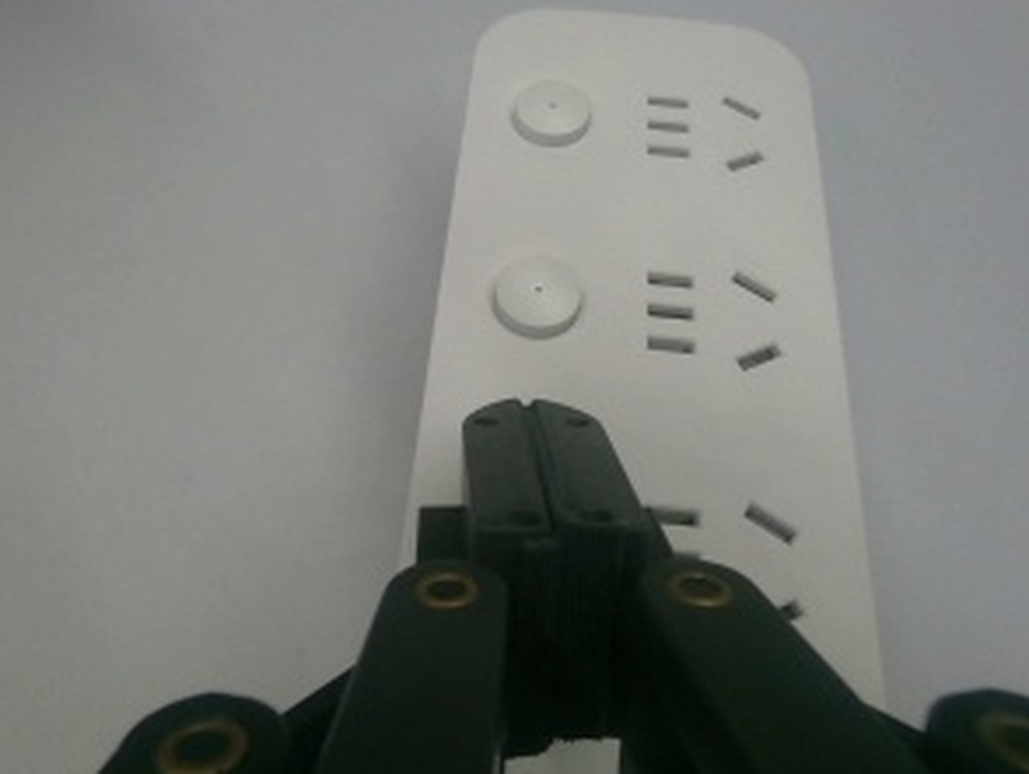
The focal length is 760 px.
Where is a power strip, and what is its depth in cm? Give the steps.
Pixel: (638, 295)
Edge pixels: (439, 312), (841, 370)
Span in pixels = √((841 - 439)² + (370 - 312)²) = 406 px
Physical span ≈ 6.5 cm
Depth = focal length · physical span / span in pixels = 760 · 6.5 / 406 = 12.2 cm
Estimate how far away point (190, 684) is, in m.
0.13
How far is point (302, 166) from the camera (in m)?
0.18
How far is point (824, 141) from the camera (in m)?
0.19
